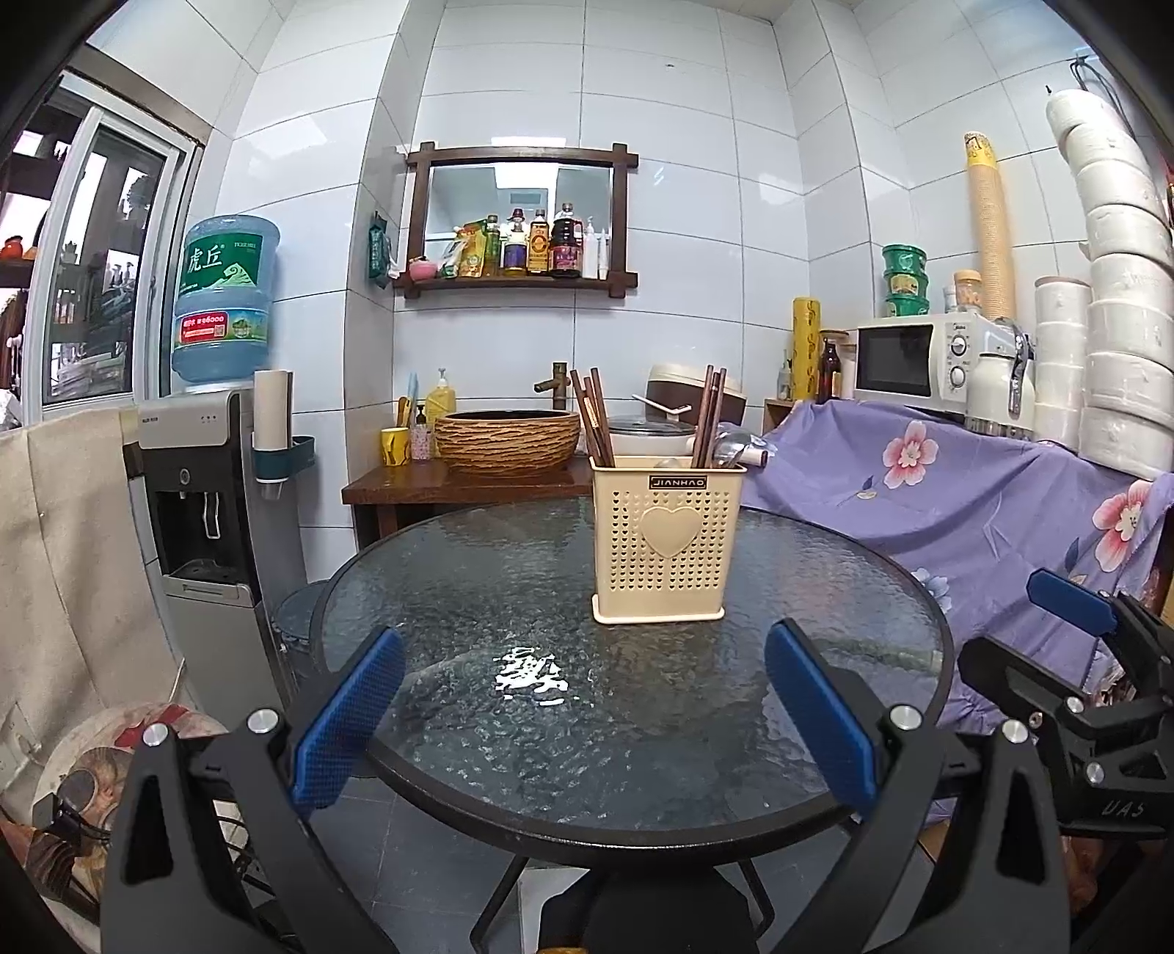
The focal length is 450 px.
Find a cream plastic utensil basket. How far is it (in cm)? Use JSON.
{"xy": [666, 525], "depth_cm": 40.7}
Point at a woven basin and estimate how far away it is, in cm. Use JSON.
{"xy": [486, 442], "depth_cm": 101.7}
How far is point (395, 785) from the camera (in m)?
0.23
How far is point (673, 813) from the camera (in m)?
0.21
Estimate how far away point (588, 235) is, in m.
1.24
